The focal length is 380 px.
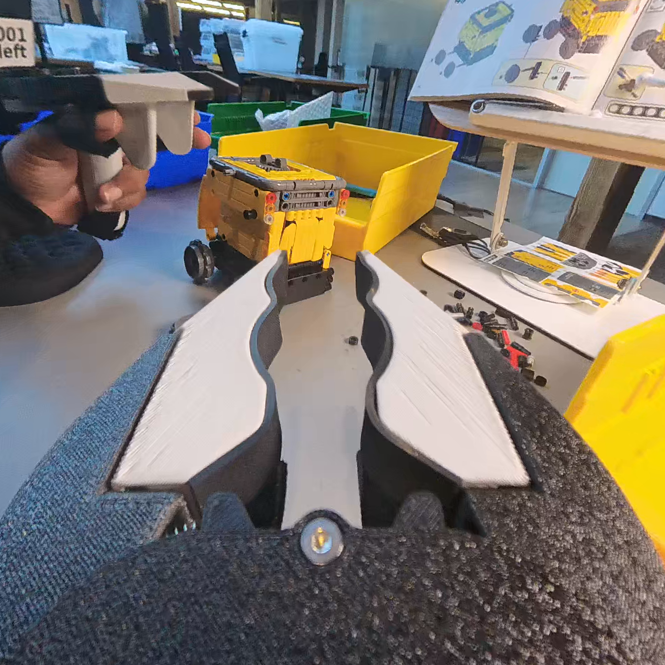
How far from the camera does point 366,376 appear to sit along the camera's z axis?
0.904 feet

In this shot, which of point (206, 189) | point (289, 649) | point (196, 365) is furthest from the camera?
point (206, 189)

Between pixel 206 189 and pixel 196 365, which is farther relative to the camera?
pixel 206 189

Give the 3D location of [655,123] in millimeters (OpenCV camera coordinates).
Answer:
(234, -154, 268)

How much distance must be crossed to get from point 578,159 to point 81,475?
441.4 centimetres

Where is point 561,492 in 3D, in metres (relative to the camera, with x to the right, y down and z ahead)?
(0.036, 0.025, 0.065)

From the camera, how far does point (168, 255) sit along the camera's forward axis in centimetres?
39.3

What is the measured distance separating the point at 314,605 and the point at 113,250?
0.430 metres

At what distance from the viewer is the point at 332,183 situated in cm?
30.4

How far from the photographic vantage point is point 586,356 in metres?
0.319

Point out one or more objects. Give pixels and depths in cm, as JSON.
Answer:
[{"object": "black wheel", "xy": [198, 261], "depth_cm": 33.0}, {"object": "sticker sheet", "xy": [563, 271], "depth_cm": 42.6}]

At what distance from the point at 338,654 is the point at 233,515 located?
2.3cm

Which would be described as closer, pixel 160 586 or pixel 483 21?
pixel 160 586

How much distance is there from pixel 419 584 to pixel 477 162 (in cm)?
514.3

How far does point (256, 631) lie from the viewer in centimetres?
4.8

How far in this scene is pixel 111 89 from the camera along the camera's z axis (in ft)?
0.714

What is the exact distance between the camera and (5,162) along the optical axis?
269 mm

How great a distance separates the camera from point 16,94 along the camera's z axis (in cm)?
22.4
